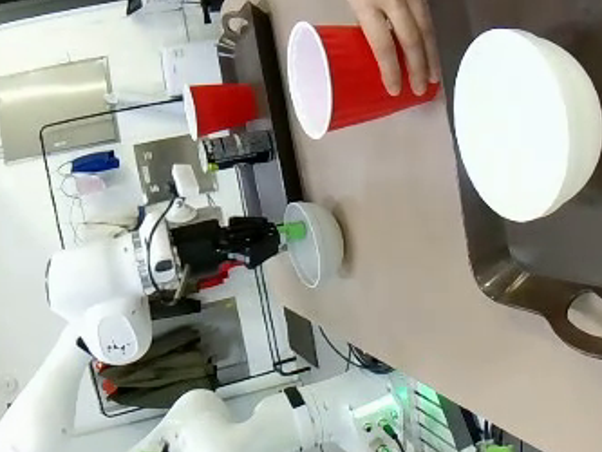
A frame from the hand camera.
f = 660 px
### Taking pixel [499, 138] as the reference, how far behind it is pixel [241, 319] in depth? Tell me briefly.
Approximately 453.4 cm.

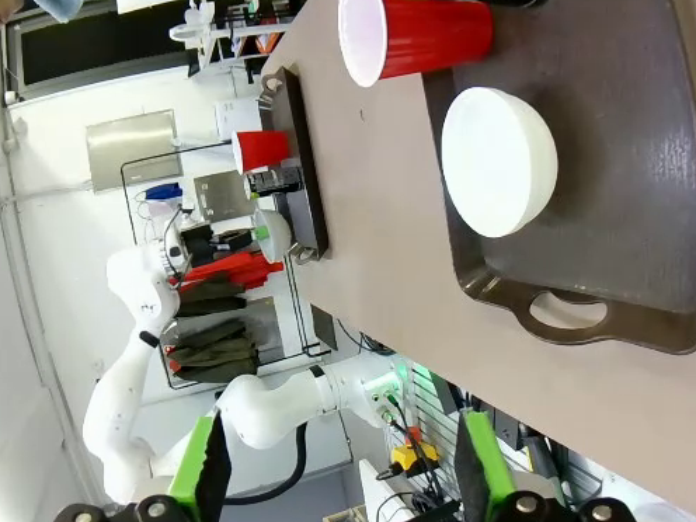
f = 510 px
### Taking pixel [668, 298] as the reference, how far behind it is pixel [211, 100] in depth? Tell me briefly.
Approximately 388.3 cm.

